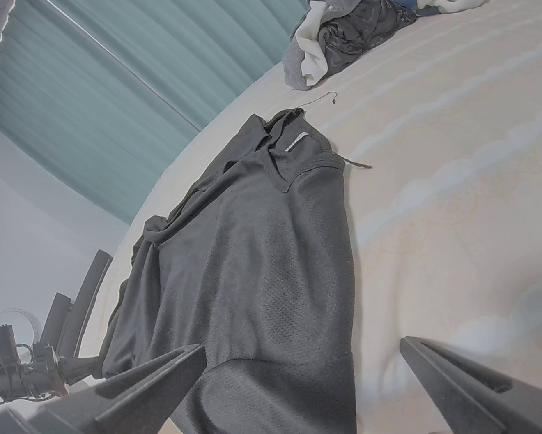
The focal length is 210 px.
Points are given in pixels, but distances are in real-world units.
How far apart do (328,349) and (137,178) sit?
248.0cm

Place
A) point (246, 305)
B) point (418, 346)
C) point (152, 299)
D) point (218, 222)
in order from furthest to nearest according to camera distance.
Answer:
point (152, 299) → point (218, 222) → point (246, 305) → point (418, 346)

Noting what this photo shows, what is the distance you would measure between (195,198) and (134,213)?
8.279 feet

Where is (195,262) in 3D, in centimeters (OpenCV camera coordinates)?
(-8.9, 5.1, 24.1)

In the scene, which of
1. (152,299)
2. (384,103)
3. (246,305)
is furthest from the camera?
(152,299)

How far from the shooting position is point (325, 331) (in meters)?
0.089

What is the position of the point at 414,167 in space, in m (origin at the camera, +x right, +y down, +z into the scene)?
(0.087, -0.033, 0.114)

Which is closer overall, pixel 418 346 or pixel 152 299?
pixel 418 346

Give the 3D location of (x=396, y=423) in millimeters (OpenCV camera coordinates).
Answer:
(49, 83, 53)

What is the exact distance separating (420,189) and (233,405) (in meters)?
0.166

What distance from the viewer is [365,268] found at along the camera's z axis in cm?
10.0

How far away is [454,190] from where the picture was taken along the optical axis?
8.7 centimetres

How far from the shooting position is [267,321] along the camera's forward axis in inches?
4.61

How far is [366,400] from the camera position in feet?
0.216

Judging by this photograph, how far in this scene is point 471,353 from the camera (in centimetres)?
4.8

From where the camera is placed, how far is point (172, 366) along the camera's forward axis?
6.4 centimetres

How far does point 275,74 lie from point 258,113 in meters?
0.476

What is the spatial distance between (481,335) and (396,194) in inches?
3.37

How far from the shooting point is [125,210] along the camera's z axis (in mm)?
2349

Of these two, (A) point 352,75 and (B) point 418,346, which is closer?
(B) point 418,346

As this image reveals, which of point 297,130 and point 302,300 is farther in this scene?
point 297,130

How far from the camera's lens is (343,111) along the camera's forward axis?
21.6cm

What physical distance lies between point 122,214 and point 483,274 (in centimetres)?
302.6
